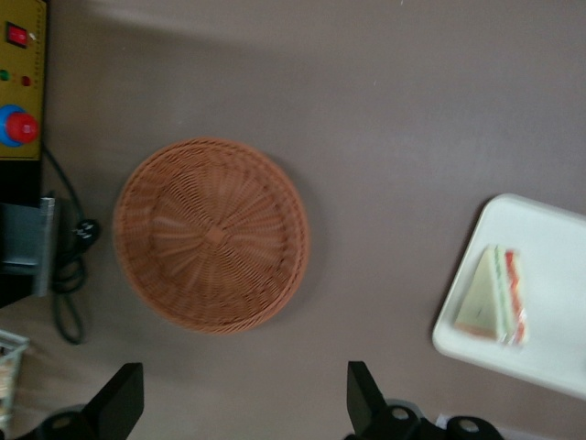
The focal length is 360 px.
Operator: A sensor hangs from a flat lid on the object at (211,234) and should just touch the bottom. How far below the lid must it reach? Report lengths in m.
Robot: Approx. 0.038 meters.
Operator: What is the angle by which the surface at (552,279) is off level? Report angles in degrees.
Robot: Approx. 0 degrees.
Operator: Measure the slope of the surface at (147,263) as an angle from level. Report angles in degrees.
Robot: Approx. 40 degrees.
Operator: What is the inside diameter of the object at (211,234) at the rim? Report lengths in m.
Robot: Approx. 0.275 meters.
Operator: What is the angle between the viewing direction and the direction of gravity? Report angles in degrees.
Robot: Approx. 9 degrees.
